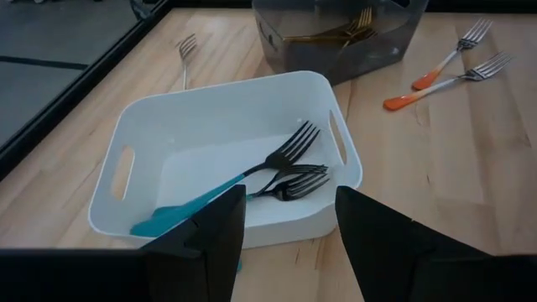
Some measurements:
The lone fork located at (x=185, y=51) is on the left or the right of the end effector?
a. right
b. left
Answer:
b
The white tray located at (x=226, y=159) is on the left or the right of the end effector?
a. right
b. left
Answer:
b
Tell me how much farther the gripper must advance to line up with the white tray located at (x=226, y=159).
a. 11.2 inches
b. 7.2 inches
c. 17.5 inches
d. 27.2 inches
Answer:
b
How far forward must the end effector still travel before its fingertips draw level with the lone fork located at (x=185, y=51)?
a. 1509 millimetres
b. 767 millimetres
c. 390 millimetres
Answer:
c
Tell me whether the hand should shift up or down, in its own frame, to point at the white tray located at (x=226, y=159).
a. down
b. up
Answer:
a
